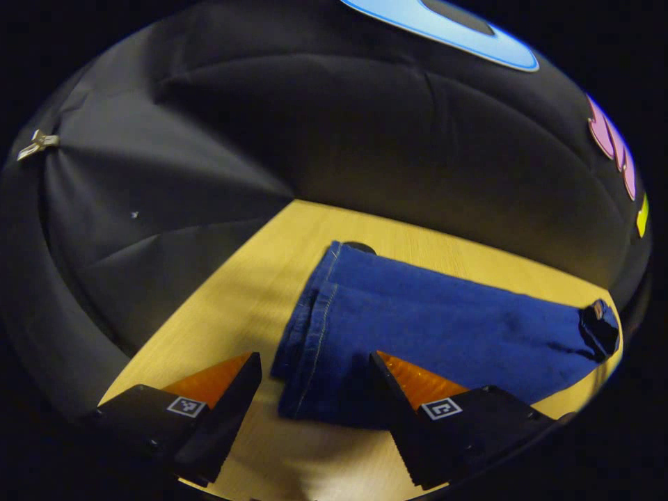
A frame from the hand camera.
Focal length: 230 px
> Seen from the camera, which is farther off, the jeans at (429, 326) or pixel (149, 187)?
Pixel (149, 187), it's more distant.
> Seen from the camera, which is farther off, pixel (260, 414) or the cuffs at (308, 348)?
The cuffs at (308, 348), it's more distant.
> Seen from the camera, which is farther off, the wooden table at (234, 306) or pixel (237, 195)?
Pixel (237, 195), it's more distant.
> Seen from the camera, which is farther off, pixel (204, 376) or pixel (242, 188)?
Pixel (242, 188), it's more distant.
